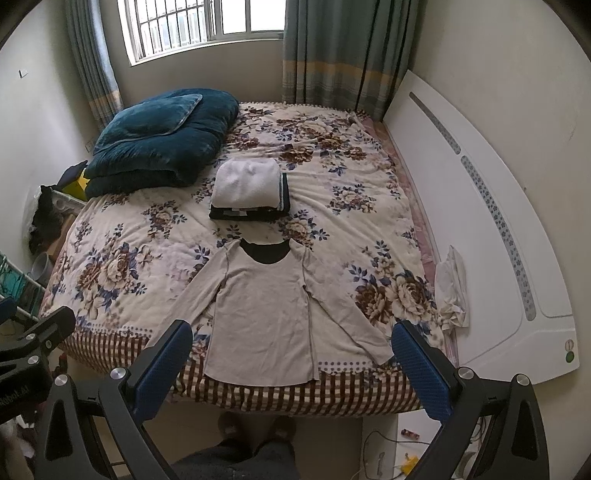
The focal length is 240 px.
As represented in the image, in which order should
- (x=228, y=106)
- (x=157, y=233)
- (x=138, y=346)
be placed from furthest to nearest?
(x=228, y=106)
(x=157, y=233)
(x=138, y=346)

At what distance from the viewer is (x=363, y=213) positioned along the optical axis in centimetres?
99.4

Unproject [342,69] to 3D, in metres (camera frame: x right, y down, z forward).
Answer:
(0.340, -1.246, 1.395)

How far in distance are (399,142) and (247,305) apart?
1.399 meters

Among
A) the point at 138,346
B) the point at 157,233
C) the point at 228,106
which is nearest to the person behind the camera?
the point at 138,346

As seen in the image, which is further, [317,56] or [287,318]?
[317,56]

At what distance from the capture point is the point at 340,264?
85.0 centimetres

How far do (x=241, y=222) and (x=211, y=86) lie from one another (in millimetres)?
1494

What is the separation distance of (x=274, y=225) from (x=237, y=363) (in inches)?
20.45

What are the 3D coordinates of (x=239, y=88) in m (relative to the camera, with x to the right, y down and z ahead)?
(-0.452, -1.251, 1.649)

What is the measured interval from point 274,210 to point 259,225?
0.266 ft

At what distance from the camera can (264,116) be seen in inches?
56.41

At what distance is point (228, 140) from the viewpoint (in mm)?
1253

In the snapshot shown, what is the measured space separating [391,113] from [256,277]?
1.602m

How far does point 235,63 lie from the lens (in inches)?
57.56

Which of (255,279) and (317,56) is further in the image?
(317,56)

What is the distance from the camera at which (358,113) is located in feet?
5.292

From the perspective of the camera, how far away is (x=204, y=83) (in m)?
1.590

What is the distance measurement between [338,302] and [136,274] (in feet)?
2.440

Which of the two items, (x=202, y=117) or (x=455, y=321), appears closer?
(x=455, y=321)

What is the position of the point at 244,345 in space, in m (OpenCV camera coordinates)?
(-0.150, 0.310, 0.648)

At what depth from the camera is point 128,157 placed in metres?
0.926

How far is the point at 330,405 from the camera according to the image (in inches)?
22.72
